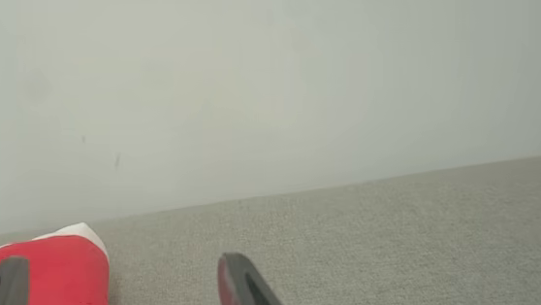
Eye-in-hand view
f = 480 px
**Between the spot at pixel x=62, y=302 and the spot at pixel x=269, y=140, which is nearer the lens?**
It looks like the spot at pixel x=62, y=302 is nearer.

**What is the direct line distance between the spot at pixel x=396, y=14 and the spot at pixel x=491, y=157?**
It's about 0.202 metres.

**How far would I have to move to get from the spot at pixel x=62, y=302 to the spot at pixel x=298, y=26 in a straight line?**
~0.394 metres

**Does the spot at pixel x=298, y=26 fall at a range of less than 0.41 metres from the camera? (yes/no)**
No.

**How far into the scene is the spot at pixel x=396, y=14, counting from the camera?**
0.556 metres from the camera.

